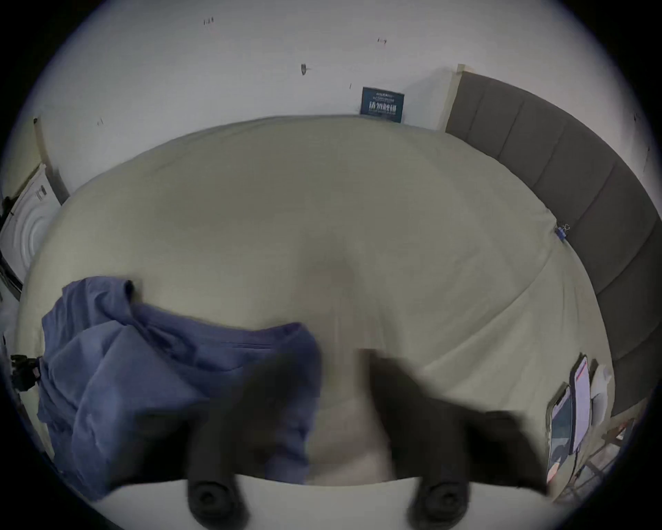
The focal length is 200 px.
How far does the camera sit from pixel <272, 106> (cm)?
54.7 cm
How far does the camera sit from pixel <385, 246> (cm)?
18.4 cm
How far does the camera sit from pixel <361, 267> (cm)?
16.8 cm
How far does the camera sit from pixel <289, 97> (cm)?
53.3 cm
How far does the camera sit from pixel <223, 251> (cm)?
17.2 cm
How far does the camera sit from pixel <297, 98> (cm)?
54.1 cm
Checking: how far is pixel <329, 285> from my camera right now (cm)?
15.7 cm
